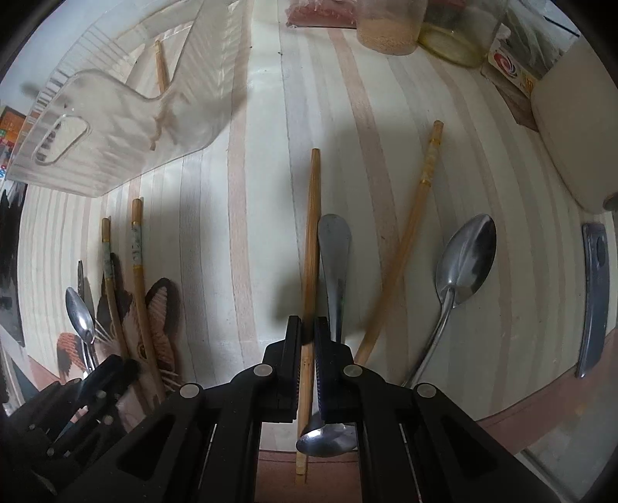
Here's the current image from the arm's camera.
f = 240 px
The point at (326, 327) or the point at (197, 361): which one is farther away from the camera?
point at (197, 361)

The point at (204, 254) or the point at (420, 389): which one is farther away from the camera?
point at (204, 254)

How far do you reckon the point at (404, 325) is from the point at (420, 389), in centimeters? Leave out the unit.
6.2

